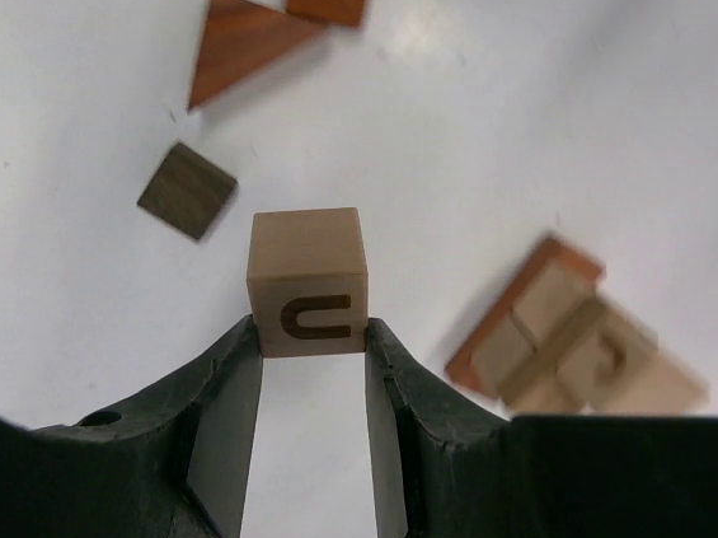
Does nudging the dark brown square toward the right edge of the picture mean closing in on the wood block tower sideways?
Yes.

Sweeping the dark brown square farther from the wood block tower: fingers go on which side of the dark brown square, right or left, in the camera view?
Right.

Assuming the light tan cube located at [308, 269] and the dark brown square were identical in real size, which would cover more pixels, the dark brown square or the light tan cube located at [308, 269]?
The light tan cube.

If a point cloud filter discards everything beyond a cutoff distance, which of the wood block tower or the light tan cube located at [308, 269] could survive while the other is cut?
The light tan cube.

